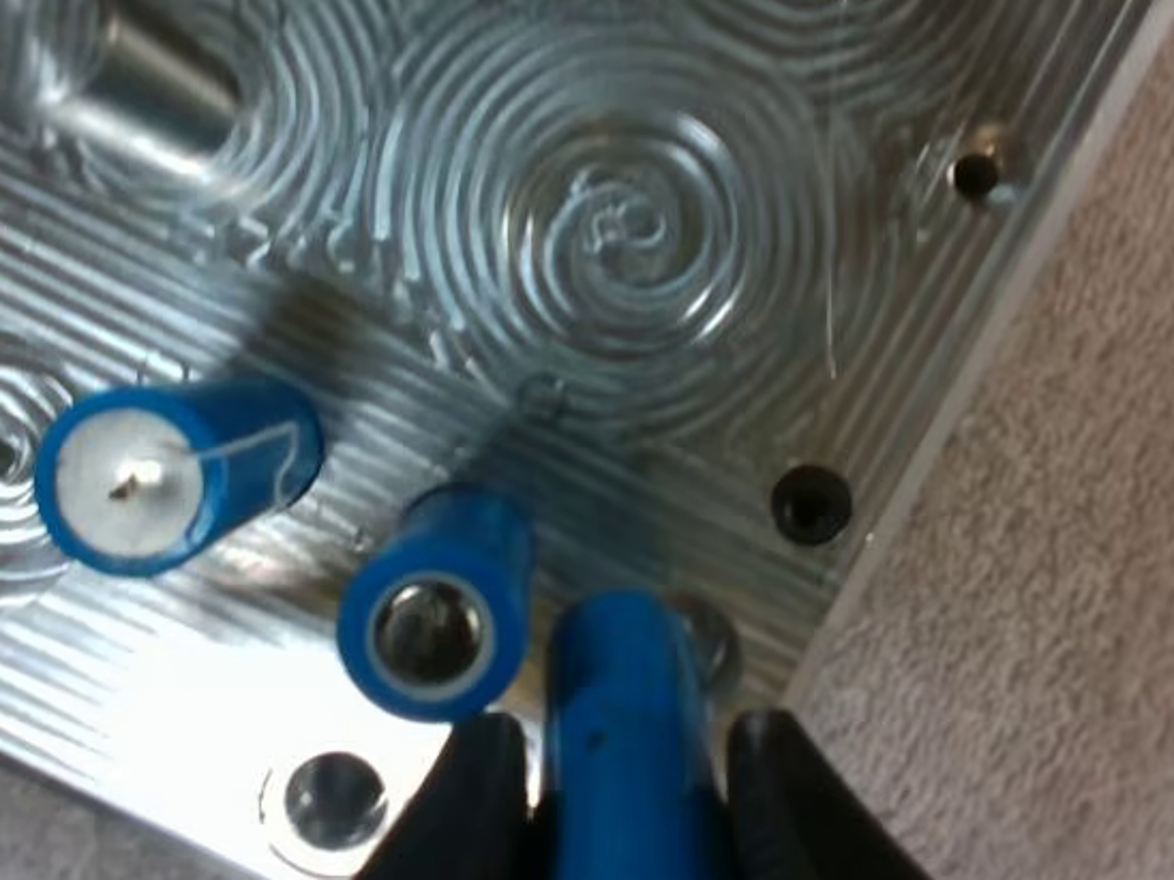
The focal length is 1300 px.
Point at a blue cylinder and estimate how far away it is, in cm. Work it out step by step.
Location: (146, 472)
Edge pixels: (173, 388), (185, 559)
Apparent span = √((185 − 173)² + (559 − 388)²) = 171 px
Physical span ≈ 1.6 cm
Depth = focal length × physical span ÷ apparent span = 1300 × 1.6 ÷ 171 = 12.2 cm
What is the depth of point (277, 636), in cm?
17.3
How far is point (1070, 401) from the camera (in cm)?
22.7
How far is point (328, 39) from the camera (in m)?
0.167
